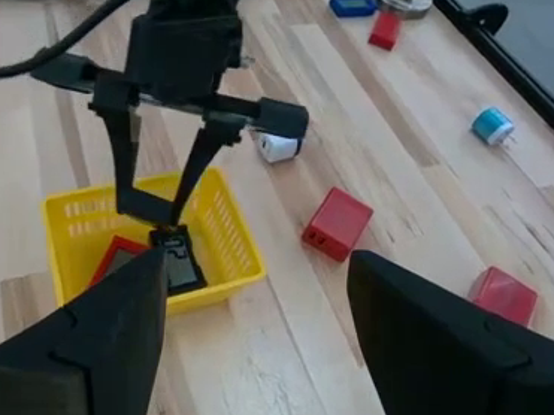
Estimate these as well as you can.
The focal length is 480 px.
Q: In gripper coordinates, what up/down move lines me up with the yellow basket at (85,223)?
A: down by 118 mm
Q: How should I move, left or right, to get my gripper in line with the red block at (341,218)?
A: right
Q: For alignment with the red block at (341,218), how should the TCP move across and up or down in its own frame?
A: right by 105 mm / down by 128 mm
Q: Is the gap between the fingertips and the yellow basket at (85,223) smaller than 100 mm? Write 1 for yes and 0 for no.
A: 0
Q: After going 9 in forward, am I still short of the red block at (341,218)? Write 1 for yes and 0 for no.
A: 1
